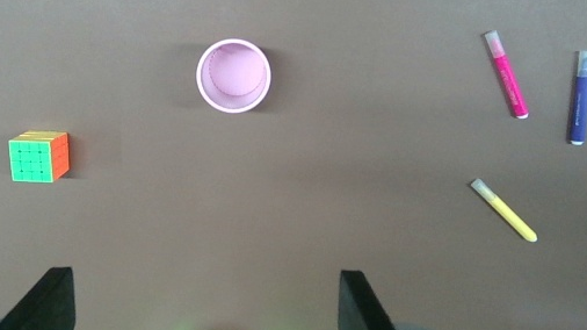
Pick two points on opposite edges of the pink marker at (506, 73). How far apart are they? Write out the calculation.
Real size ≈ 13.0 cm
Edge pixels: (490, 31), (523, 117)
Apparent size = sqrt((523 - 490)^2 + (117 - 31)^2) = 92 px
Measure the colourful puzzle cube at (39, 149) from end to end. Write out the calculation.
Real size ≈ 7.2 cm
Edge pixels: (39, 131), (39, 181)
Apparent size = 181 - 131 = 50 px
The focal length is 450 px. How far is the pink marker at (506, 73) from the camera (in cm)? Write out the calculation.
Distance from the camera = focal length * real size / apparent size = 450 * 13.0 / 92 = 63.6 cm
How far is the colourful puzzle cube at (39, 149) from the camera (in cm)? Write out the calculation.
Distance from the camera = focal length * real size / apparent size = 450 * 7.2 / 50 = 64.8 cm
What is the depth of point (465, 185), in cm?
66.4
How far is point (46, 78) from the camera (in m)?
0.659
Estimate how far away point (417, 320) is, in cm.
71.7
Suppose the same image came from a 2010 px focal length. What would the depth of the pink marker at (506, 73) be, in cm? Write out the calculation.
Distance from the camera = focal length * real size / apparent size = 2010 * 13.0 / 92 = 284.0 cm
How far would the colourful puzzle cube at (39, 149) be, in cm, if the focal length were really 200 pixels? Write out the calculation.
Distance from the camera = focal length * real size / apparent size = 200 * 7.2 / 50 = 28.8 cm
